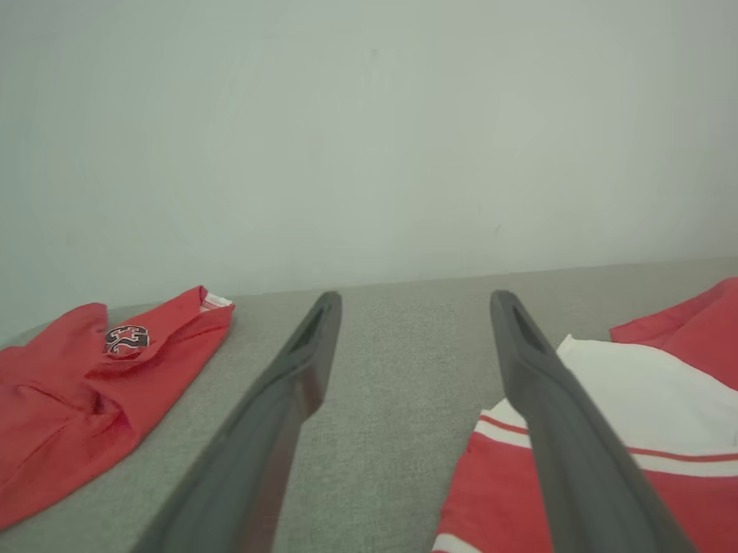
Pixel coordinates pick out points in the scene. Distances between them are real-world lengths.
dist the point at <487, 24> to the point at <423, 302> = 36.0 centimeters
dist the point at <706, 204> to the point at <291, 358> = 80.7 centimeters
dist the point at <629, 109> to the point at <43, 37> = 74.9 centimeters
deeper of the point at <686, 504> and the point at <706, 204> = The point at <706, 204>
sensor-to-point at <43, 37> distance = 42.0 centimeters
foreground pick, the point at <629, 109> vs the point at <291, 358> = The point at <291, 358>
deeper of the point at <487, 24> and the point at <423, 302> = The point at <487, 24>
